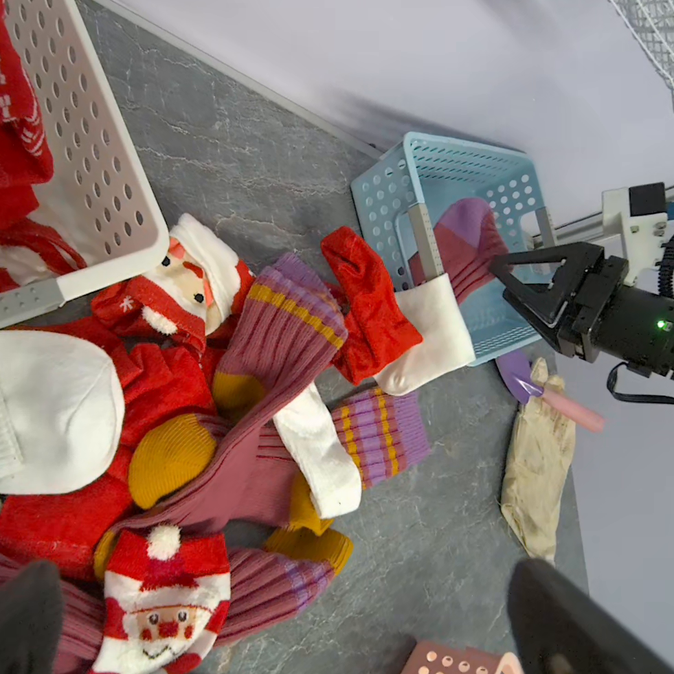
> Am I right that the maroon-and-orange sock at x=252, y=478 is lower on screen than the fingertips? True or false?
False.
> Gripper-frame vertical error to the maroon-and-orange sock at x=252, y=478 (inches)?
The up/down offset of the maroon-and-orange sock at x=252, y=478 from the tool axis, in the gripper frame, is 6.1 in down.
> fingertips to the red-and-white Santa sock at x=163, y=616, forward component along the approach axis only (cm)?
9.7 cm more.
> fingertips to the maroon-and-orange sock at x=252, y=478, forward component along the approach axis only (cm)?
19.2 cm more.
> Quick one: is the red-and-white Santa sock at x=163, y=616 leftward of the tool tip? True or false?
true
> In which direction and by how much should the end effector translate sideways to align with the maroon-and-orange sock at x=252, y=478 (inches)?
0.6 in left to line up with the maroon-and-orange sock at x=252, y=478.
